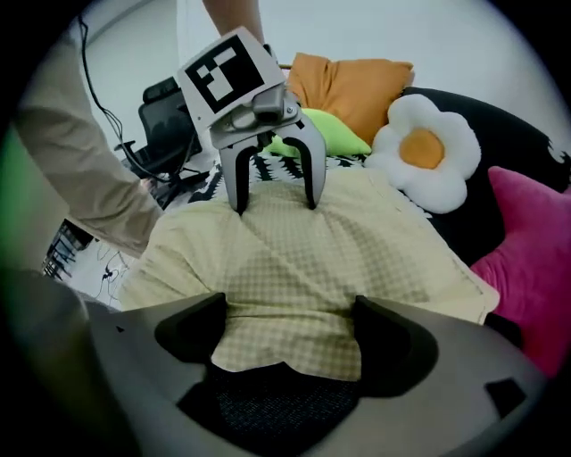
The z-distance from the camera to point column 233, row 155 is 0.143 metres.
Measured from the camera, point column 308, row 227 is 0.147 metres away.
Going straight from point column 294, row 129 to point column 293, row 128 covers 0.002 metres.
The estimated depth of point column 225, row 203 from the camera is 0.193 metres.
